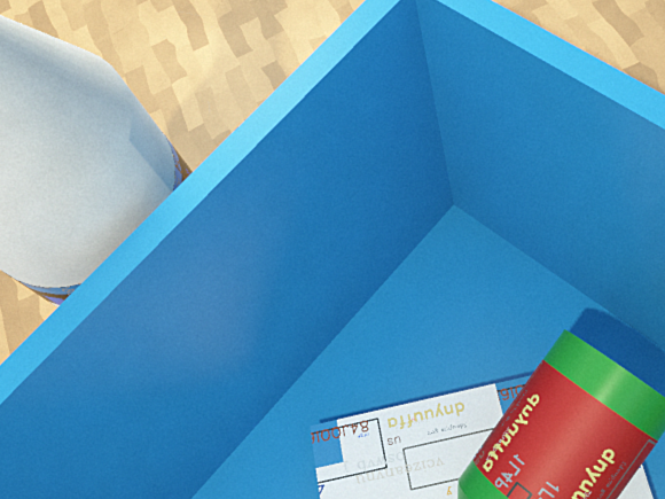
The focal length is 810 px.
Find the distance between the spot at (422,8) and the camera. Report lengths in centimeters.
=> 29.2
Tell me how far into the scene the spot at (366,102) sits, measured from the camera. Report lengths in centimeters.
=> 30.7
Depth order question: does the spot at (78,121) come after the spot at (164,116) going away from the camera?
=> no
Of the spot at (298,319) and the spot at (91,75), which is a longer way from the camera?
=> spot at (298,319)
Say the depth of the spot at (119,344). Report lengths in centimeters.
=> 28.0
